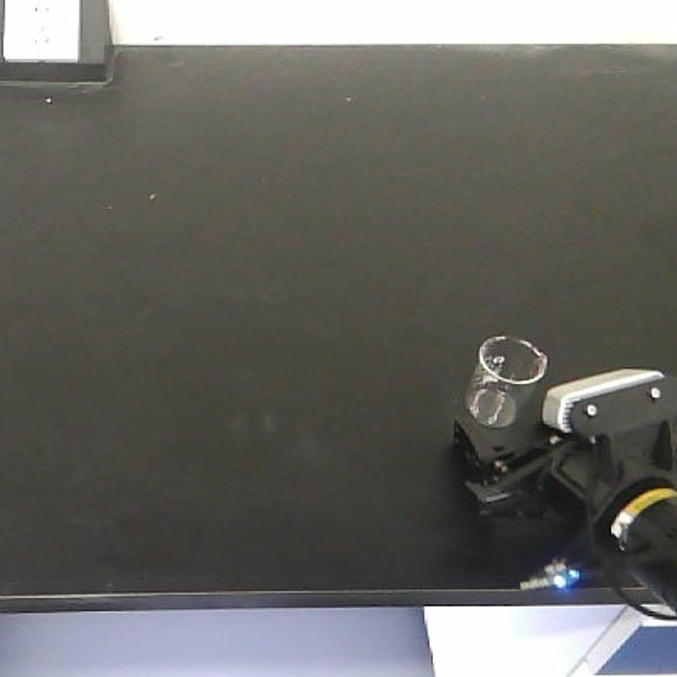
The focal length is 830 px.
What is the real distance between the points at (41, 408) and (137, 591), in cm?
18.1
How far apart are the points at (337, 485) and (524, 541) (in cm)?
13.7
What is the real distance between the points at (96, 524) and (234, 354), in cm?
19.7
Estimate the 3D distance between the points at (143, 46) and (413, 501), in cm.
72.5
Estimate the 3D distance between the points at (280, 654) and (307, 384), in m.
0.78
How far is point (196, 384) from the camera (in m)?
0.69
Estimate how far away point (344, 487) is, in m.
0.62
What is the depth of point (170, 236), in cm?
79.8
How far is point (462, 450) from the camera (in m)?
0.62
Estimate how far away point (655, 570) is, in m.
0.48
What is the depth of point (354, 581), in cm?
56.4
